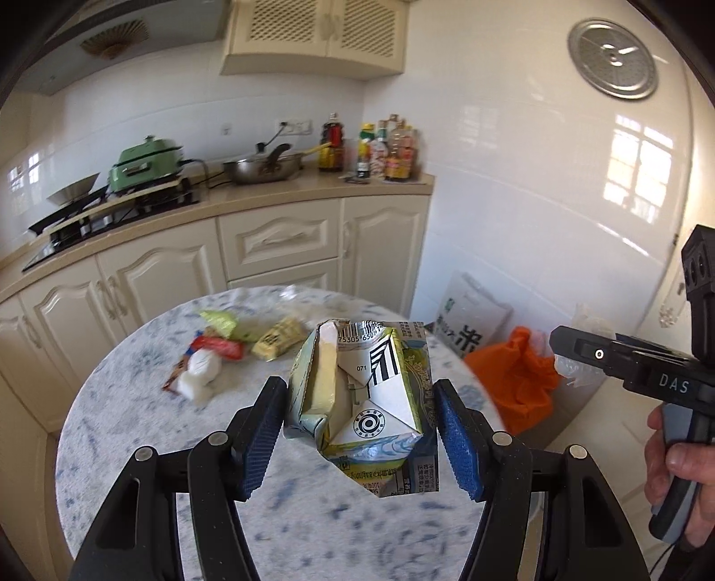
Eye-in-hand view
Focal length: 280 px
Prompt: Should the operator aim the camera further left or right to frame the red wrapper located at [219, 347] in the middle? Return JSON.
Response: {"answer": "left"}

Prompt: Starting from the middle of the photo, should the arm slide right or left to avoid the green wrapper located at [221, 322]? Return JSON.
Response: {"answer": "right"}

